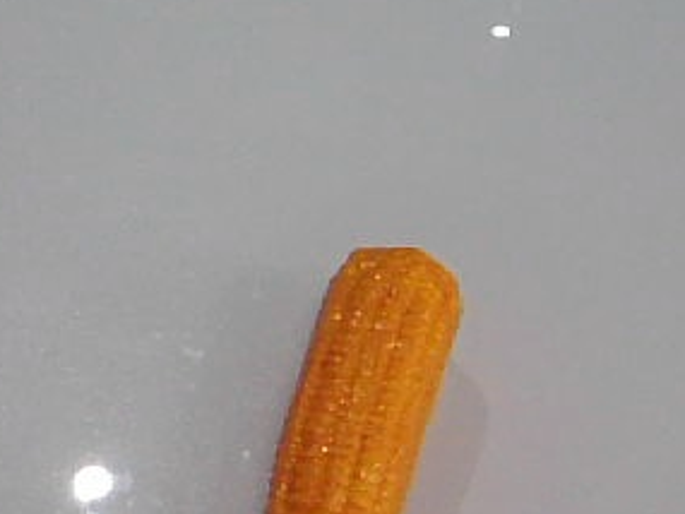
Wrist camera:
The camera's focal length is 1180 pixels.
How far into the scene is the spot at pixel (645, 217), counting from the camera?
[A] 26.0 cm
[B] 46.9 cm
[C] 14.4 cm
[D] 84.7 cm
B
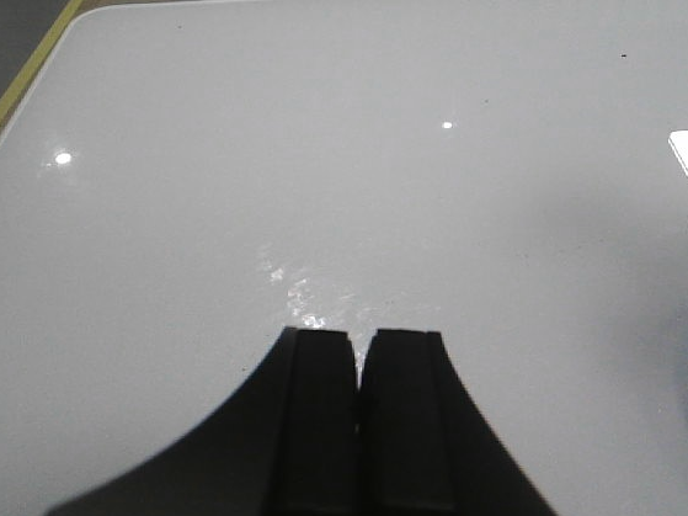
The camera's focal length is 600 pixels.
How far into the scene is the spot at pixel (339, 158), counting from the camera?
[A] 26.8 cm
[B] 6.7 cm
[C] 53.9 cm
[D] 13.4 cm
C
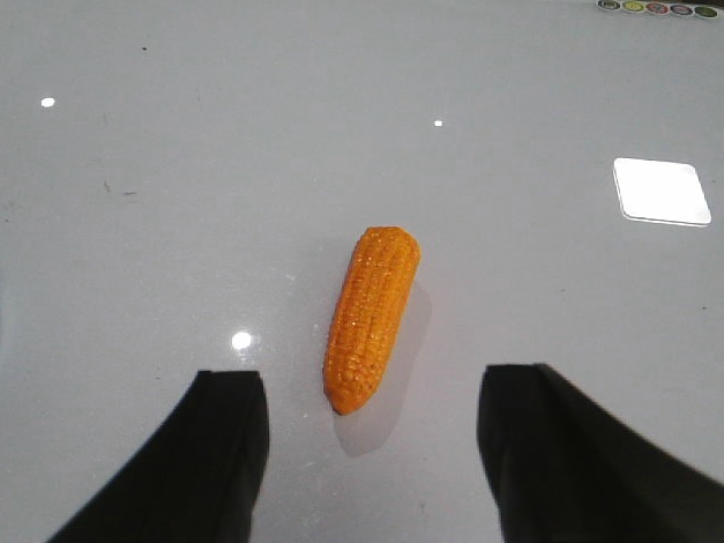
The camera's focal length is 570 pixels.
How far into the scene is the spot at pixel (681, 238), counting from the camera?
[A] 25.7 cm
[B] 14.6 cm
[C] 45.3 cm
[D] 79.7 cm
C
